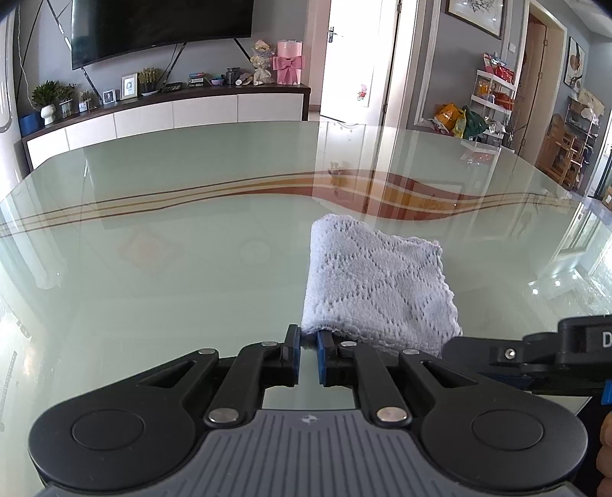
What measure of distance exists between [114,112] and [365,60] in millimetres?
1971

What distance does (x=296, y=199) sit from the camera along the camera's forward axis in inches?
11.94

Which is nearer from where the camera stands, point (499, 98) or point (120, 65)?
point (120, 65)

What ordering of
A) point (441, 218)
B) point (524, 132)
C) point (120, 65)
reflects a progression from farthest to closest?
point (524, 132), point (120, 65), point (441, 218)

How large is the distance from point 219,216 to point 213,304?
0.112 meters

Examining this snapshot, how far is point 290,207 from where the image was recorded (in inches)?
11.38

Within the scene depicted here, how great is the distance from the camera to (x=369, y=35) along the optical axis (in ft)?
5.843

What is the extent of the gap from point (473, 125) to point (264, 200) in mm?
2216

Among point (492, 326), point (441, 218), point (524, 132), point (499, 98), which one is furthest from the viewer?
point (524, 132)

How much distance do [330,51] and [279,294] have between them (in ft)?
9.340

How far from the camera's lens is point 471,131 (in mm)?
1790

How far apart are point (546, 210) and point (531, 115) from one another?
3117 millimetres

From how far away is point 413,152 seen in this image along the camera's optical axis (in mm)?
494

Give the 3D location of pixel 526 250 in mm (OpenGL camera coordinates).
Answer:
(271, 19, -281)

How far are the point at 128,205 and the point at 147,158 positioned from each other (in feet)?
0.513

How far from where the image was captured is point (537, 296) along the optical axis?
8.70 inches

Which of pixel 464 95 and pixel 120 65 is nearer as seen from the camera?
pixel 120 65

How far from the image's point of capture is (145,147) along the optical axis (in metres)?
0.429

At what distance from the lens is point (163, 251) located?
0.224 meters

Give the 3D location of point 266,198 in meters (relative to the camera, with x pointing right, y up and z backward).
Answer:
(-0.045, 0.072, -0.300)

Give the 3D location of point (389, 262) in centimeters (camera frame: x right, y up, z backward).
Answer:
(4.8, 0.2, -16.5)

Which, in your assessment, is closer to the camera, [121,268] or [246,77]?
[121,268]

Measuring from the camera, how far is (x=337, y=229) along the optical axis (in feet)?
0.579
